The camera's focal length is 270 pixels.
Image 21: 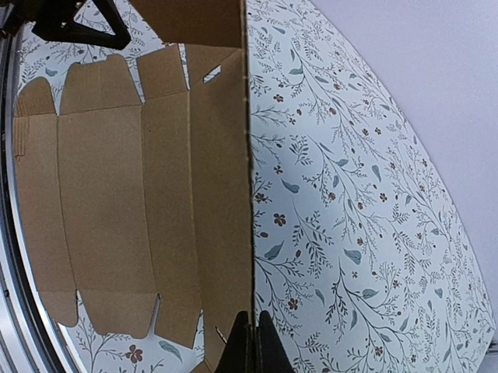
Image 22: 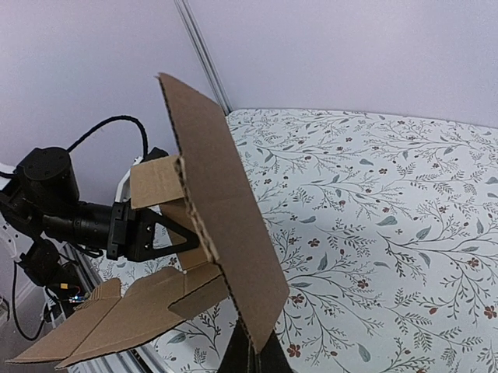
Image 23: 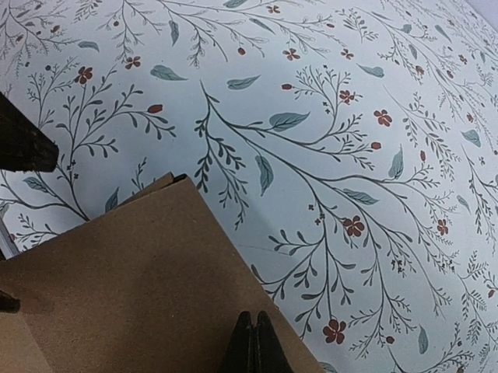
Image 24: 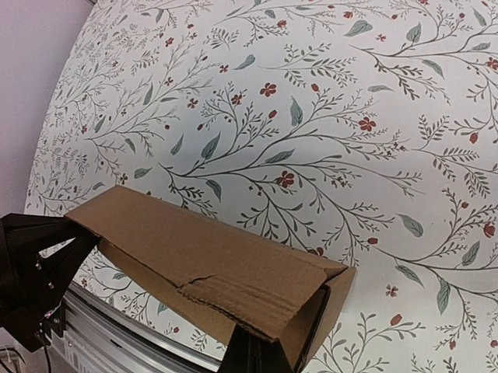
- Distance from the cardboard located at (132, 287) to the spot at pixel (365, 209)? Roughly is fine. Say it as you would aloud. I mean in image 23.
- Six inches.
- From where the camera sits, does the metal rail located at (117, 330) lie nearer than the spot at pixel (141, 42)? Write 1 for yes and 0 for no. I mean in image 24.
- 1
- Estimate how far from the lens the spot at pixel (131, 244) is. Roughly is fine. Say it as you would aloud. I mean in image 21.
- Nine inches.
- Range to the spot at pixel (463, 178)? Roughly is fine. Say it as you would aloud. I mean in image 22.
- Fourteen inches.
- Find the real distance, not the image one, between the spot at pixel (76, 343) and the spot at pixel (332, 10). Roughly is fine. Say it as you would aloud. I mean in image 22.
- Twenty-nine inches.
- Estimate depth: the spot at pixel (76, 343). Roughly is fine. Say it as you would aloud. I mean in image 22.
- Six inches.
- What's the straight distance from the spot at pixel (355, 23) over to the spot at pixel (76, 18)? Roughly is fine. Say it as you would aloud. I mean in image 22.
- Twenty-nine inches.
